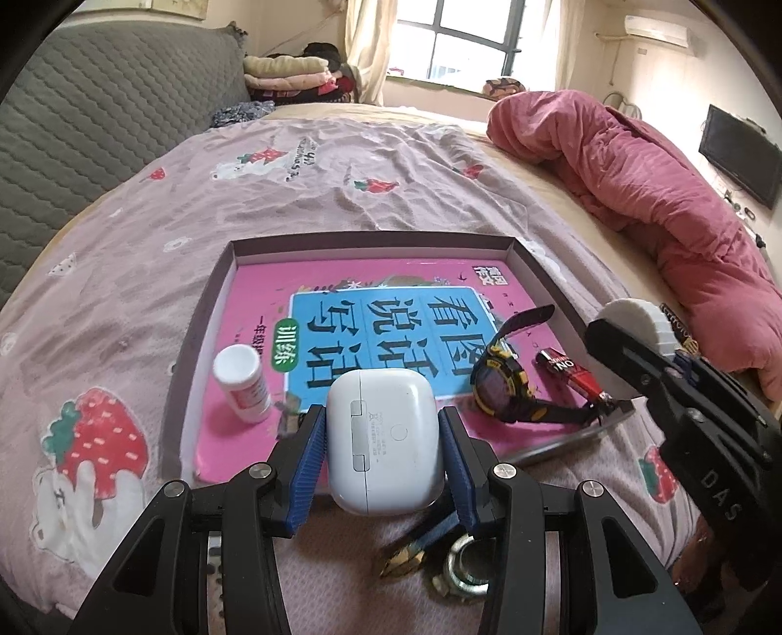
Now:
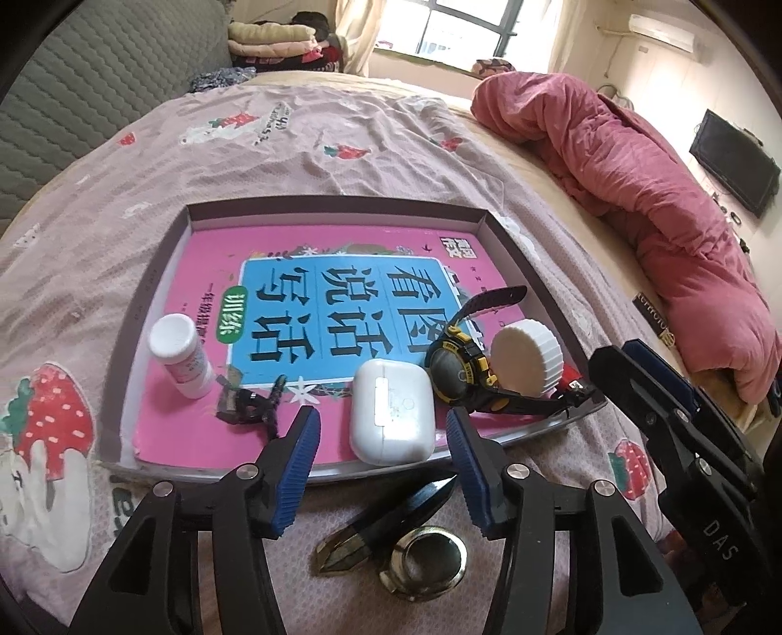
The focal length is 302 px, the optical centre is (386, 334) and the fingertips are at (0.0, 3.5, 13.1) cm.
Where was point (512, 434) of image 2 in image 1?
[551, 444]
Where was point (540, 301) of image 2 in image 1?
[568, 319]
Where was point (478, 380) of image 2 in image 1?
[520, 392]
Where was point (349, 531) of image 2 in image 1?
[407, 539]
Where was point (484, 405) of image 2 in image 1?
[525, 415]
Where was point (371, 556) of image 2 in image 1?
[425, 562]
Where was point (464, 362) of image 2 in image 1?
[506, 377]
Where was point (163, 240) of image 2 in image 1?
[212, 274]
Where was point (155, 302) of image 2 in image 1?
[208, 333]
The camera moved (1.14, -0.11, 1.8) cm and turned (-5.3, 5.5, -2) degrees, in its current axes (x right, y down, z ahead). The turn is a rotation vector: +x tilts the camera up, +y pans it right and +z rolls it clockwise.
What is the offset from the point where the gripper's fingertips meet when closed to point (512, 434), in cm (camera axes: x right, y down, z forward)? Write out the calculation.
In image 1: (551, 444)
Lens distortion: too large to triangulate
Depth by eye ≈ 14.5 cm
Right of the camera ≈ 6.8 cm
Down from the camera ≈ 5.4 cm
Offset = (right, down, depth) - fingertips = (6.8, 5.4, 14.5) - (0.0, 3.5, 13.1) = (6.8, 1.9, 1.4) cm
Between the fingers? no
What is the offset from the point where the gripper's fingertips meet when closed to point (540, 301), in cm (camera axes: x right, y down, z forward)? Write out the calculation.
In image 1: (568, 319)
Lens distortion: too large to triangulate
Depth by eye ≈ 23.1 cm
Right of the camera ≈ 13.1 cm
Down from the camera ≈ -2.9 cm
Offset = (right, down, depth) - fingertips = (13.1, -2.9, 23.1) - (0.0, 3.5, 13.1) = (13.1, -6.4, 10.0) cm
Between the fingers? no
